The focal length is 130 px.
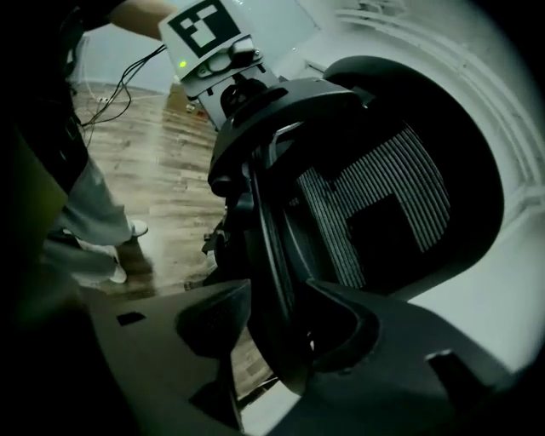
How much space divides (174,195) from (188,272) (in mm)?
646

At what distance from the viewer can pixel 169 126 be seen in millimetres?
1107

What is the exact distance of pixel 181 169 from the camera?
41.86 inches

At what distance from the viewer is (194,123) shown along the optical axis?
4.609 ft

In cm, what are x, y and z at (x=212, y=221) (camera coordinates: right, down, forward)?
(-56.0, 4.7, 108.4)

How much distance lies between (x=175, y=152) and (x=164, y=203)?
639mm

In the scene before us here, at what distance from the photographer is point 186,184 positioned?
1041mm

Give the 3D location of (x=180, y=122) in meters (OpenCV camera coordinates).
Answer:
(-1.259, -1.254, 1.244)

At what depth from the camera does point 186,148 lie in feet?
3.87

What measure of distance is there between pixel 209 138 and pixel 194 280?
171.6cm

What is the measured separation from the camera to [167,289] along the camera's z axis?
0.64m

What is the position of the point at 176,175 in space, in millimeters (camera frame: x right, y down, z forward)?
(-922, -383, 1005)

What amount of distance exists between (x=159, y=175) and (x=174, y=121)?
0.97 m

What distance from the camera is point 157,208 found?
2.610 ft

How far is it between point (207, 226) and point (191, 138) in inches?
45.91

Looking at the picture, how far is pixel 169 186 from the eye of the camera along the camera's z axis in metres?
0.92

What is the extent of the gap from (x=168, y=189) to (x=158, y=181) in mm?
115

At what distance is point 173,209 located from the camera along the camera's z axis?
88.7cm
